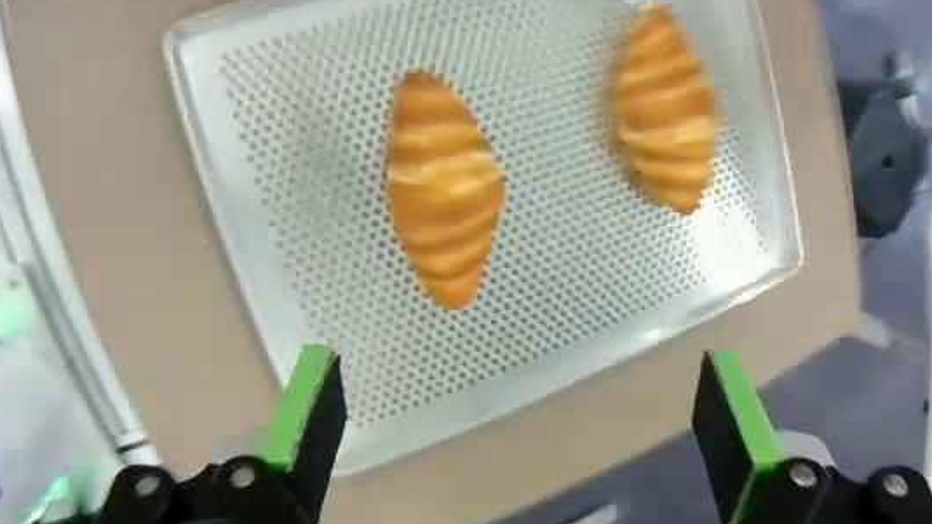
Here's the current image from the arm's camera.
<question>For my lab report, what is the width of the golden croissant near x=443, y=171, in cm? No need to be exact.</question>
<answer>7 cm.</answer>
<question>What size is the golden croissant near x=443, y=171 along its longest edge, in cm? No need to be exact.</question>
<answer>13 cm.</answer>
